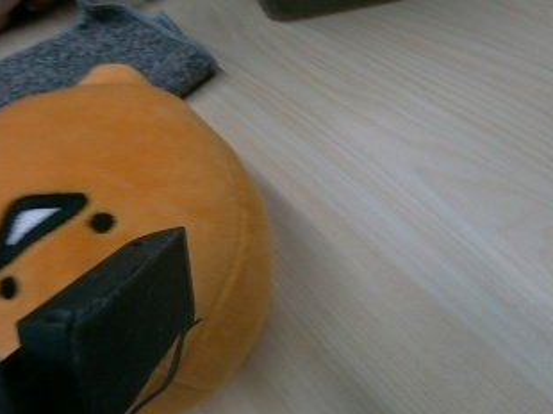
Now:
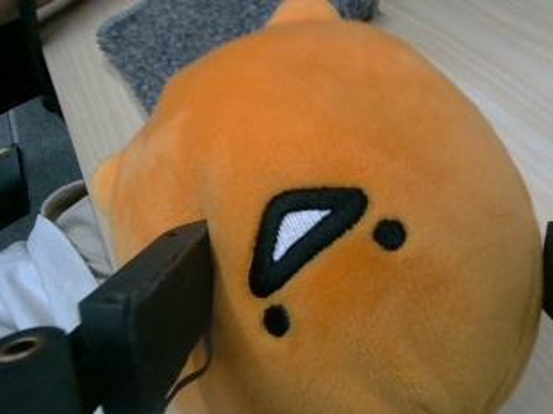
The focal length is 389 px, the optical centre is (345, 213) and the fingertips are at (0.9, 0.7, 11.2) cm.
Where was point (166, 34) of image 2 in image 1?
[22, 91]
